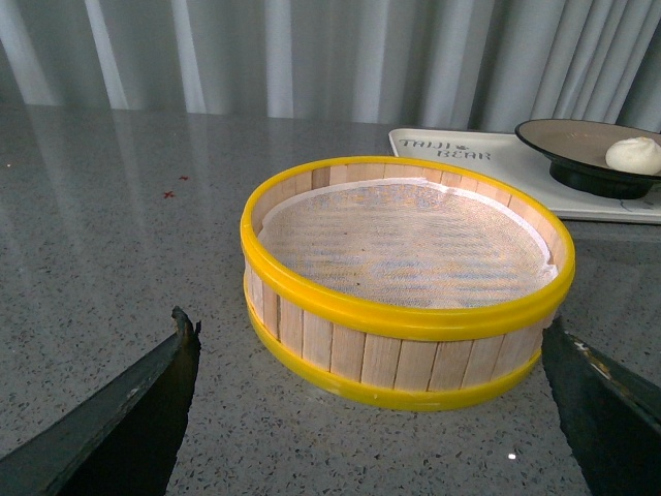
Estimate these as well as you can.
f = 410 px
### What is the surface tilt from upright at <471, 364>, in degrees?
1°.

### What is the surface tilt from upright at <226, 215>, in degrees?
90°.

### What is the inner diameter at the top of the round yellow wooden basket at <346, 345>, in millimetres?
215 mm.

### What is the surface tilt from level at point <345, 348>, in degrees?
89°.

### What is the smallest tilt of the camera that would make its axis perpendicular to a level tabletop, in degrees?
58°.

